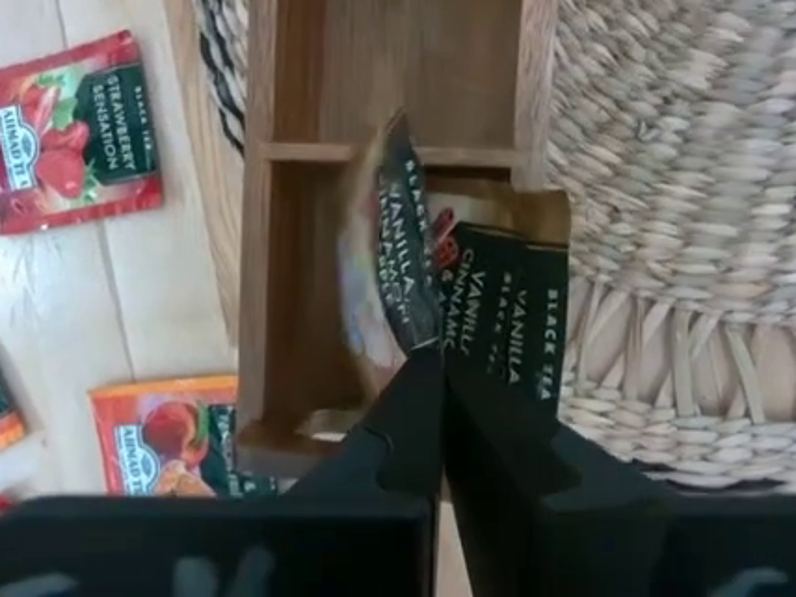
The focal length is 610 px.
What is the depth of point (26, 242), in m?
0.243
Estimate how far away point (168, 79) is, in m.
0.225
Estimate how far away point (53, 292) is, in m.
0.243
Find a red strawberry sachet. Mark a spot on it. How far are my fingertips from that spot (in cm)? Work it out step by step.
Where the fingertips would meet: at (440, 369), depth ≈ 10.9 cm
Red strawberry sachet: at (64, 103), depth ≈ 23.1 cm
Ahead = object depth - fingertip depth = 23.1 - 10.9 = 12.2 cm
Right of the fingertips ≈ -13.3 cm
Down from the fingertips ≈ -8.1 cm
Distance = √(ahead² + right² + down²) = √(12.2² + (-13.3)² + (-8.1)²) = 19.8 cm
